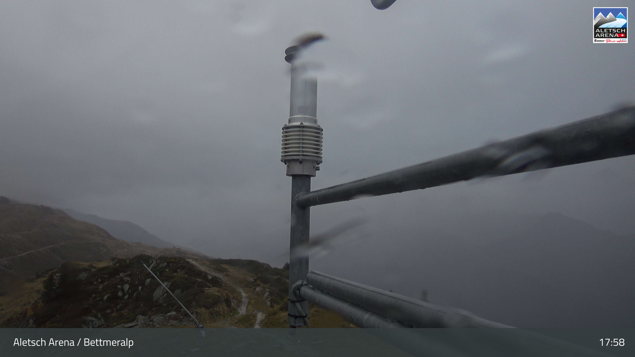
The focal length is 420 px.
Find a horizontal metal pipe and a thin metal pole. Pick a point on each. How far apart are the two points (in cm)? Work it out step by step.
Horizontal metal pipe: at (398, 305), depth ≈ 76.3 cm
Thin metal pole: at (295, 243), depth ≈ 126.0 cm
Offset in the image plane ≈ 21.8 cm
Depth offset = 126.0 - 76.3 = 49.7 cm
Distance = sqrt(offset in the image plane^2 + depth offset^2) = sqrt(21.8^2 + 49.7^2) = 54.3 cm
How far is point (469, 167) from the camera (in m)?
0.636
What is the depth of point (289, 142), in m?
1.306
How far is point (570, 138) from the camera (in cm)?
52.3
